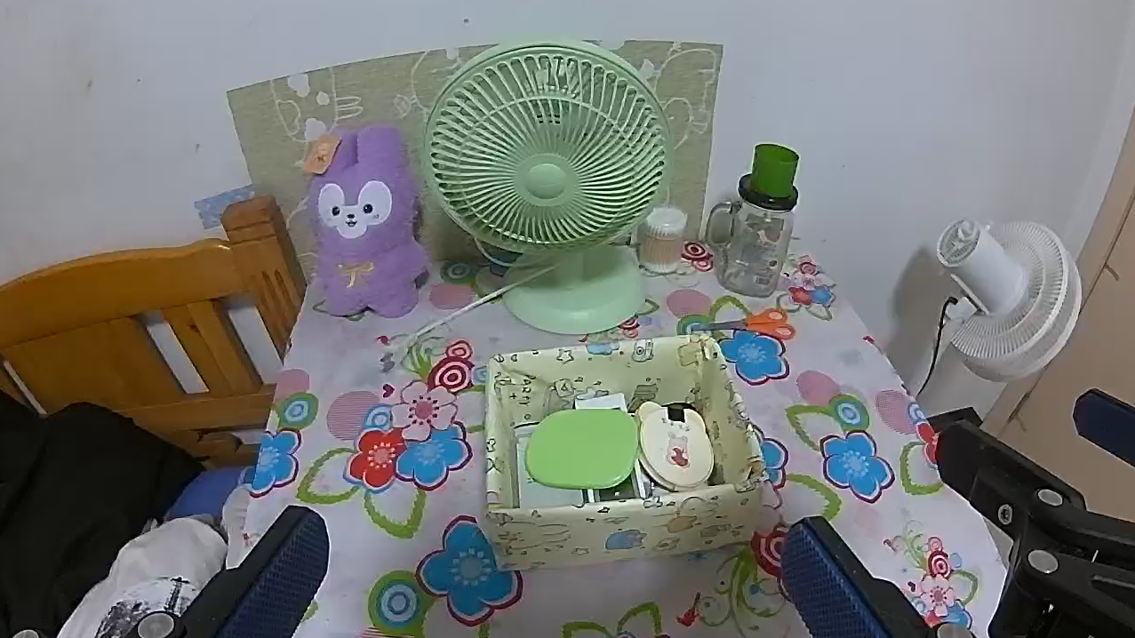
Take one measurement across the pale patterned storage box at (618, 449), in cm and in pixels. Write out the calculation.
Actual size ≈ 17.5 cm
Edges: (609, 342), (629, 557)
Size in the image = √((629 - 609)² + (557 - 342)²) = 216 px
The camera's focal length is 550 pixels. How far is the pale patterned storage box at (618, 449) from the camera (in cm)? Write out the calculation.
Distance = focal length × actual size / size in the image = 550 × 17.5 / 216 = 44.6 cm
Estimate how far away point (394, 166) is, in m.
0.57
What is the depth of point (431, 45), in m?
0.53
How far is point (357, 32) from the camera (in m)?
0.50
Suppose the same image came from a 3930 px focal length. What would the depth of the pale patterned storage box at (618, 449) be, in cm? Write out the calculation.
Distance = focal length × actual size / size in the image = 3930 × 17.5 / 216 = 318.4 cm
